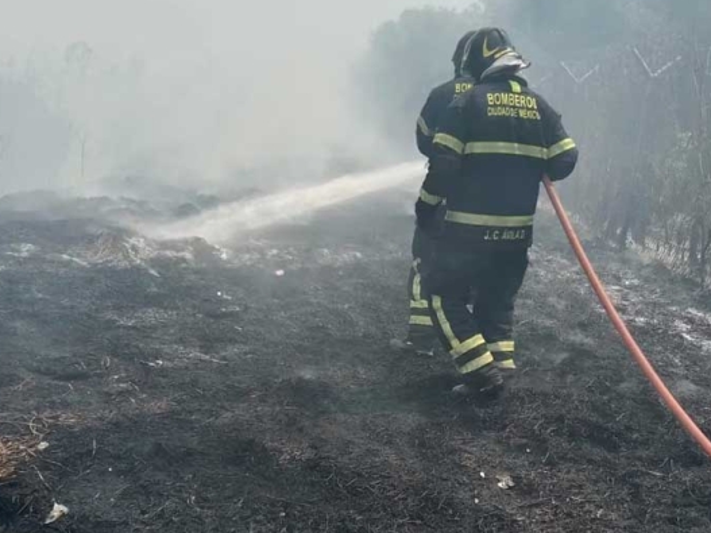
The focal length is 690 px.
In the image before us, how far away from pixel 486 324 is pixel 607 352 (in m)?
1.05

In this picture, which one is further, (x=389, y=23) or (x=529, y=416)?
(x=389, y=23)

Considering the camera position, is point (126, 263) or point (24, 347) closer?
point (24, 347)

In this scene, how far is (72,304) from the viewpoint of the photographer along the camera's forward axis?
5.33 meters

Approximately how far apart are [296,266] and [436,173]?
3.31m

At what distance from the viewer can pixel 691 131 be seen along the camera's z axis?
6.85 meters

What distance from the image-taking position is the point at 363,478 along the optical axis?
3082 millimetres

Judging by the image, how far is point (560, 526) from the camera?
275cm

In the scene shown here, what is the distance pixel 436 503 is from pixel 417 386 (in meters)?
1.23

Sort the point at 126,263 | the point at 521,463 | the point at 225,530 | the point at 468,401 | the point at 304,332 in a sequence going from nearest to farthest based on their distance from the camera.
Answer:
1. the point at 225,530
2. the point at 521,463
3. the point at 468,401
4. the point at 304,332
5. the point at 126,263

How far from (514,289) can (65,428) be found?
256cm

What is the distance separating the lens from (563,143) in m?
3.85

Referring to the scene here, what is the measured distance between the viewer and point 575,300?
5839 mm

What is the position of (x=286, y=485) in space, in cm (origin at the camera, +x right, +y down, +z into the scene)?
(-30, 96, 304)

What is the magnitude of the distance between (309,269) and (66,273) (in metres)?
2.15

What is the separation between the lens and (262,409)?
12.2 ft

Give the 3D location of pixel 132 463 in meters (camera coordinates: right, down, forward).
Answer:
(-1.00, 0.89, 3.17)

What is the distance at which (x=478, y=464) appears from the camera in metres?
3.22

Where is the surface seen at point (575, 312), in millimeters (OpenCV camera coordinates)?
(1788, 373, 5519)

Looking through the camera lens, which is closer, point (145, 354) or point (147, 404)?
point (147, 404)

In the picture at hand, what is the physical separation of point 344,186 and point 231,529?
9817 mm

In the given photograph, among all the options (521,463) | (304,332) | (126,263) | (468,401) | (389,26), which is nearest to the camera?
(521,463)

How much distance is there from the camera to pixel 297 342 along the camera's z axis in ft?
15.8
